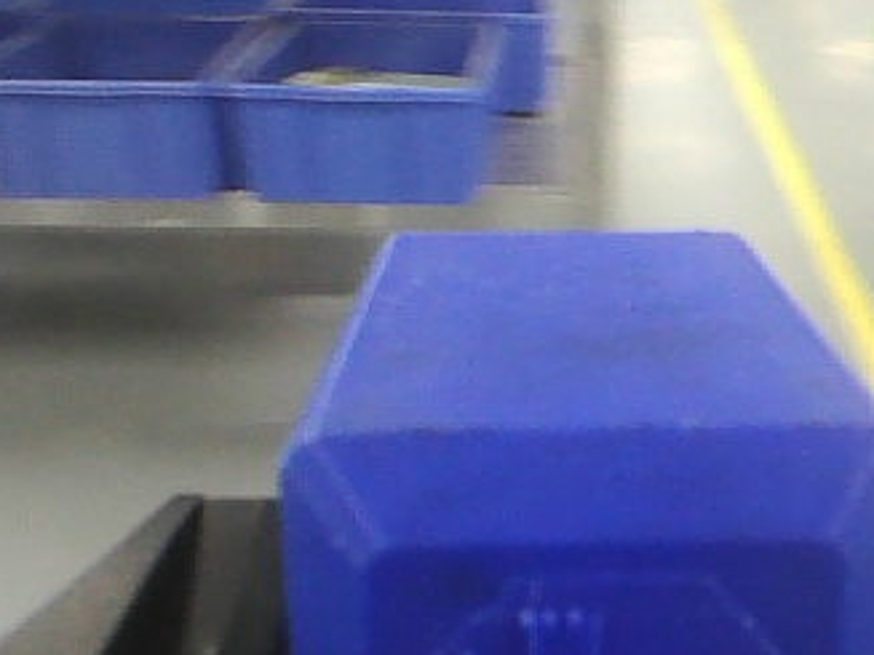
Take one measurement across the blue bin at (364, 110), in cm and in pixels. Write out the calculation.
Real span ≈ 35.4 cm
Opposite edges: (228, 110), (490, 110)
Span in the image = 490 - 228 = 262 px
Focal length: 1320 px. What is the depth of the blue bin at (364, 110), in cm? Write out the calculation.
Depth = focal length * real span / span in the image = 1320 * 35.4 / 262 = 178.4 cm
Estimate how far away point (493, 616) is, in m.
0.085
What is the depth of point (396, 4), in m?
2.361
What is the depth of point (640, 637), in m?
0.084
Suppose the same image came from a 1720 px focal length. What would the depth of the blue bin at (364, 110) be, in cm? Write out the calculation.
Depth = focal length * real span / span in the image = 1720 * 35.4 / 262 = 232.4 cm
